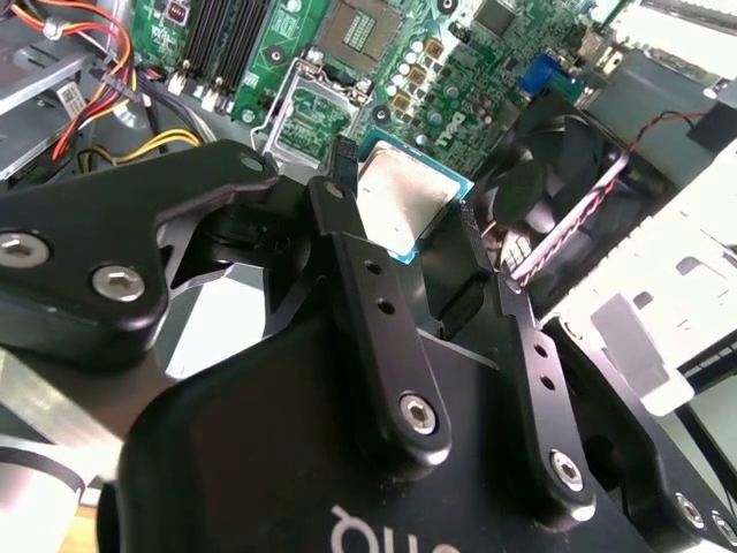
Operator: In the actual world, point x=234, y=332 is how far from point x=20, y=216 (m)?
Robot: 0.165
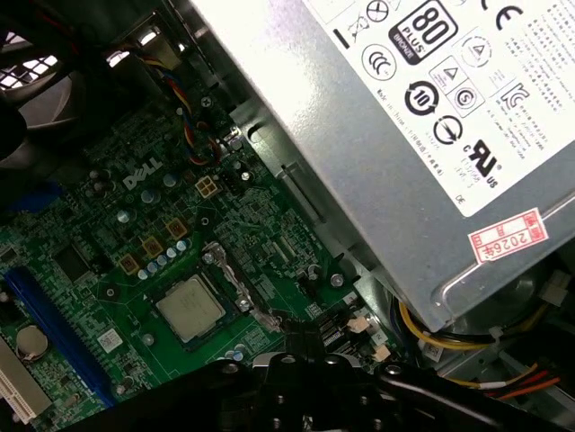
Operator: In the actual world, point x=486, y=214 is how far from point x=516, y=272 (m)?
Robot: 0.014
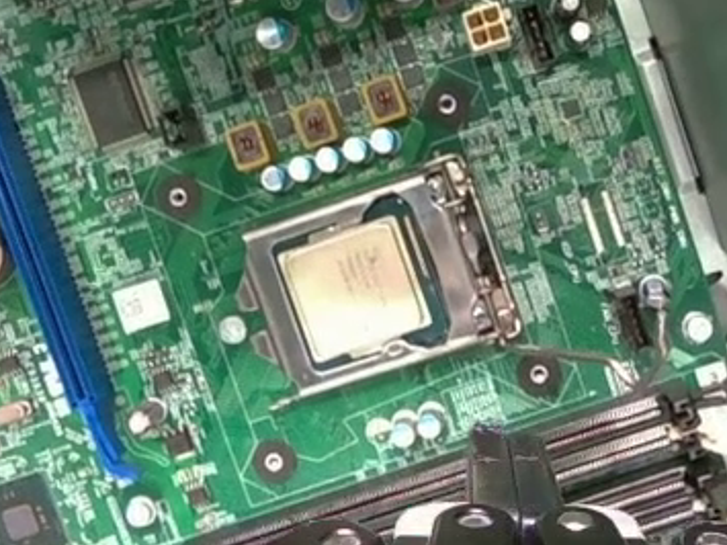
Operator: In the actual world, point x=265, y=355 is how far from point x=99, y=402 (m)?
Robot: 0.043
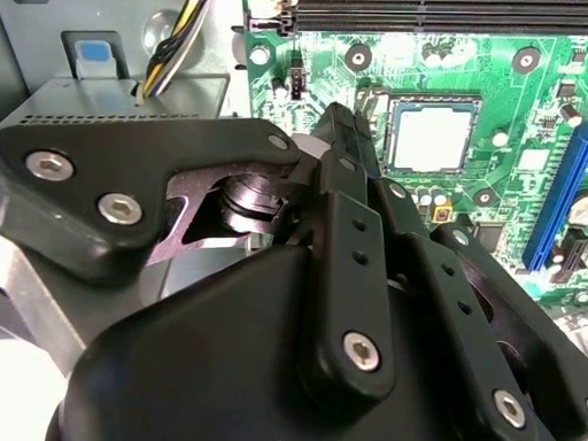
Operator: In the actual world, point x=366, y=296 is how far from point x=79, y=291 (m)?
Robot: 0.047
